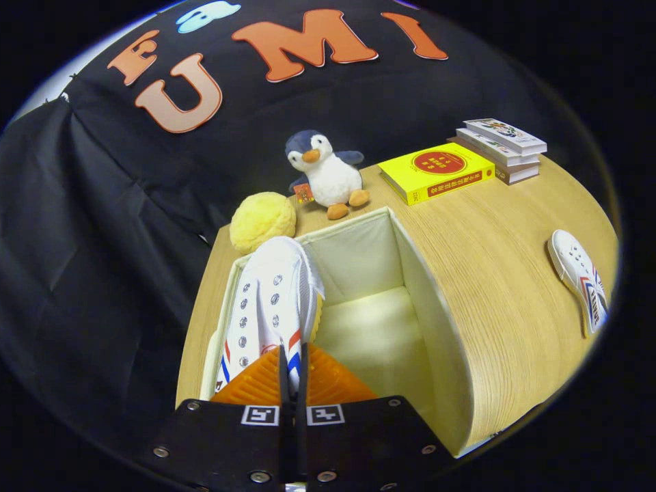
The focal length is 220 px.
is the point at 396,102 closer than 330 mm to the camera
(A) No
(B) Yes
A
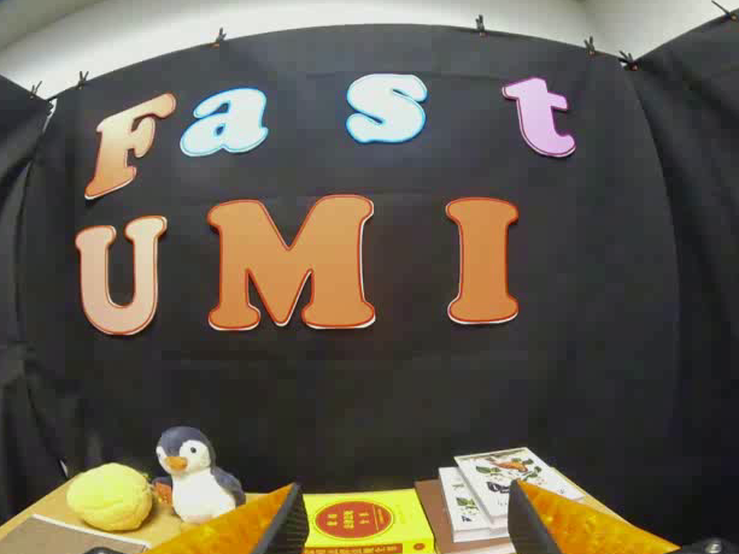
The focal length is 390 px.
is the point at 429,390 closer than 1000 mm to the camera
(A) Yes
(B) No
A
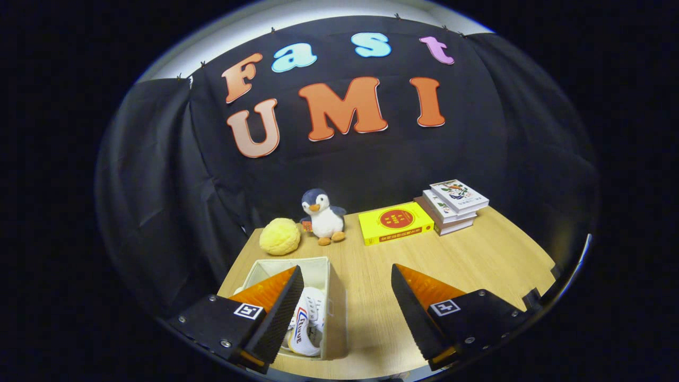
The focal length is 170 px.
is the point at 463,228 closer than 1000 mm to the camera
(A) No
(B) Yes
B
